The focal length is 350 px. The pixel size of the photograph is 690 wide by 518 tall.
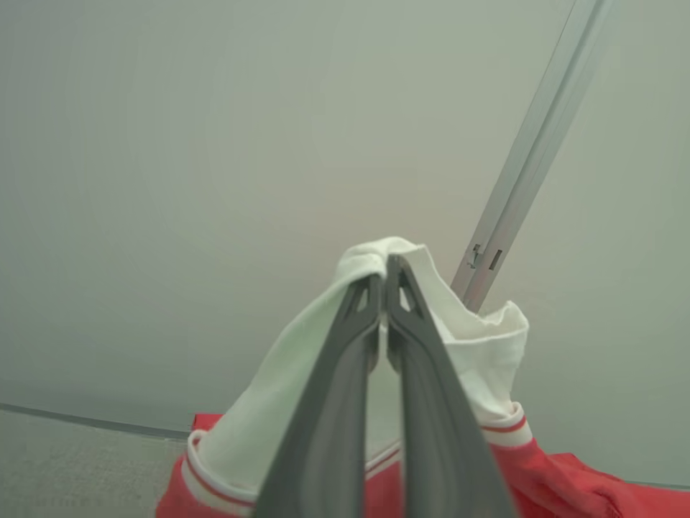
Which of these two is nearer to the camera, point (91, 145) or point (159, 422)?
point (91, 145)

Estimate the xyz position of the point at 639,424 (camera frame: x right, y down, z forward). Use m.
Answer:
(0.612, 0.346, 0.676)

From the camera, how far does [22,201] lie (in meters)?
0.430

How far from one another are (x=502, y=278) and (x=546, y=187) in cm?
15.0

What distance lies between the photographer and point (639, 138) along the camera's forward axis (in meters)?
0.465

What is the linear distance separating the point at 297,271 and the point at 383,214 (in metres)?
0.141

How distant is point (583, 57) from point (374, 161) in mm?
301

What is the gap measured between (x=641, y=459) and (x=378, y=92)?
94.6 cm

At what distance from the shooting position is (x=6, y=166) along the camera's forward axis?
0.414 m

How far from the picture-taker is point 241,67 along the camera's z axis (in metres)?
0.394

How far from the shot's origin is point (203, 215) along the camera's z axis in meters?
0.452

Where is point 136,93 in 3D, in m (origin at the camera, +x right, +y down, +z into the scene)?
(-0.233, -0.186, 0.396)

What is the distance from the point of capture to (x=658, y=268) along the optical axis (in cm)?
54.7

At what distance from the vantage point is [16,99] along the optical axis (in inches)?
15.35

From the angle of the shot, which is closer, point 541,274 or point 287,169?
point 287,169

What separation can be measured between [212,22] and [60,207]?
284 millimetres

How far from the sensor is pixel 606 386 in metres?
0.631

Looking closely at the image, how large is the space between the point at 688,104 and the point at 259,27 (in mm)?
597

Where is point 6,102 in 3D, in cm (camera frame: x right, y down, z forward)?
(-37.5, -17.3, 39.0)

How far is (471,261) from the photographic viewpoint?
511 mm

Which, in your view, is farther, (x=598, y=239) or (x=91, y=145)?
(x=598, y=239)
